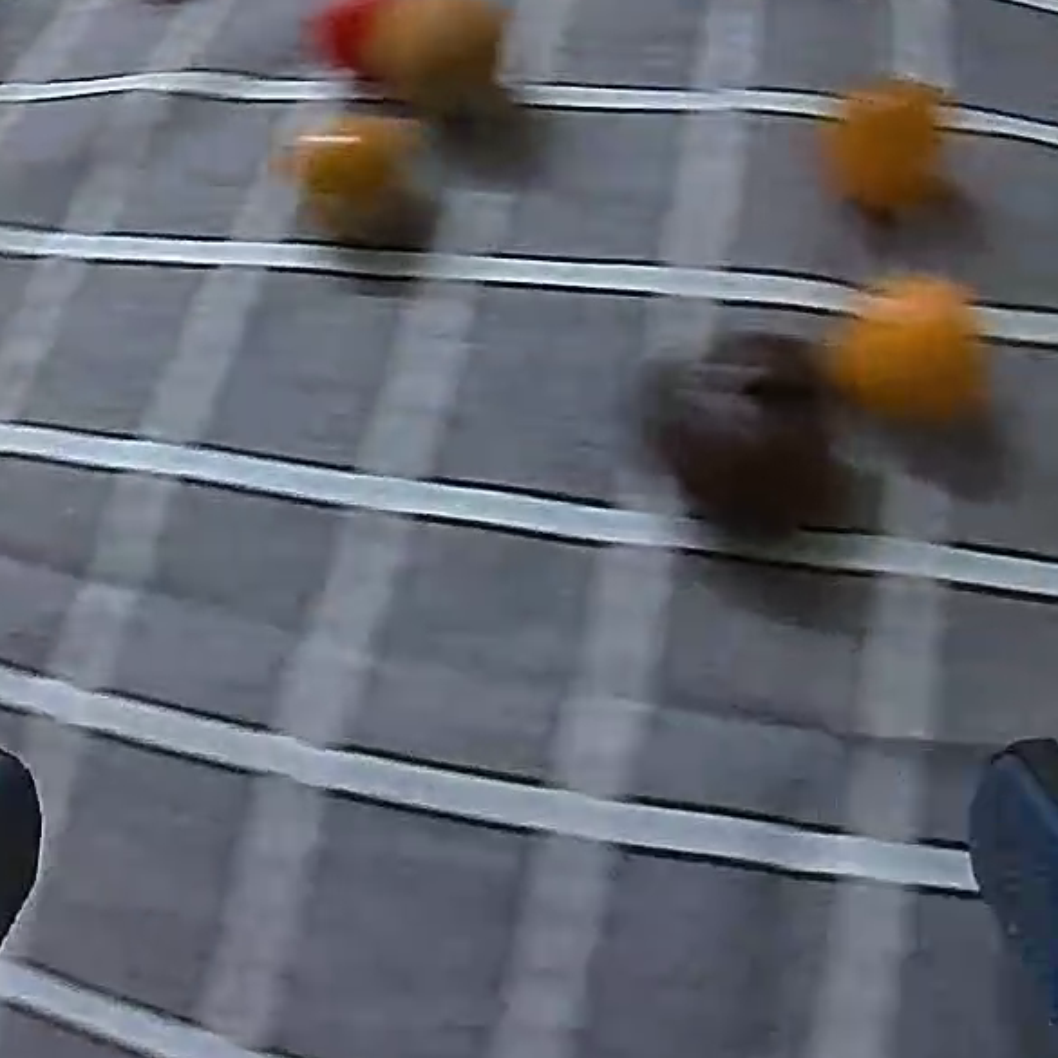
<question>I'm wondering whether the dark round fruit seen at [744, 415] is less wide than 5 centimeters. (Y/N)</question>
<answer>Y</answer>
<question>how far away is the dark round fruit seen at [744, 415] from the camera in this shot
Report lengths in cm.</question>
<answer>14.1</answer>
